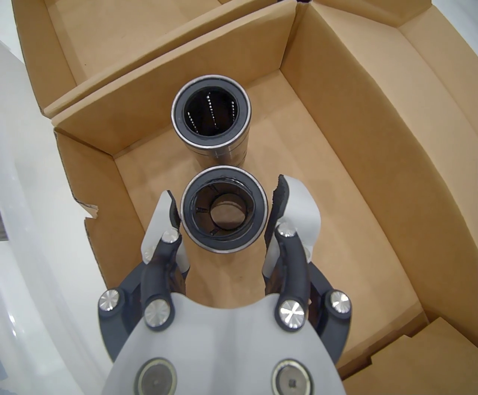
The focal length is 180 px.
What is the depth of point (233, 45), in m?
0.140
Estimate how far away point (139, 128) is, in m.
0.170
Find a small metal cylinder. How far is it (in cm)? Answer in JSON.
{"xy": [211, 109], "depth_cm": 12.9}
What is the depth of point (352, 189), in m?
0.169
